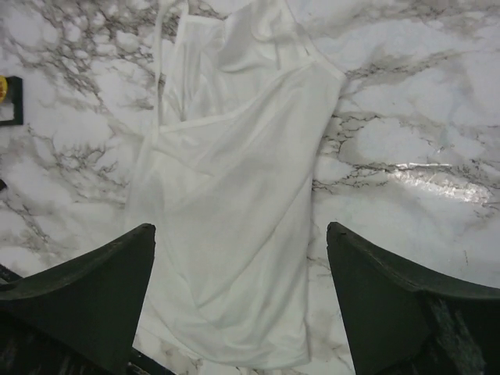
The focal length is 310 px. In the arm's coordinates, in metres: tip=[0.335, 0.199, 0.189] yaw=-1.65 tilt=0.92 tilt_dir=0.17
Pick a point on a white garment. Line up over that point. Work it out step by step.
White garment: pixel (221, 181)
Spot straight below the gripper: (300, 209)
Error right in the image ≈ -0.087 m
Error up in the image ≈ 0.031 m
Image right, in the arm's axes = (cos(yaw), sin(yaw)) = (cos(-1.65), sin(-1.65)) = (-0.079, -0.997)
Image up, in the arm's axes = (-sin(yaw), cos(yaw)) = (0.997, -0.079)
Move = error right × image right + error up × image up = -0.087 × (-0.079, -0.997) + 0.031 × (0.997, -0.079) = (0.038, 0.084) m
Goal = tip + move = (0.335, 0.199) + (0.038, 0.084) = (0.373, 0.283) m
Distance to move = √(0.038² + 0.084²) = 0.092 m
Lined up before moving (within 0.02 m)? 0.092 ≥ 0.02, so no
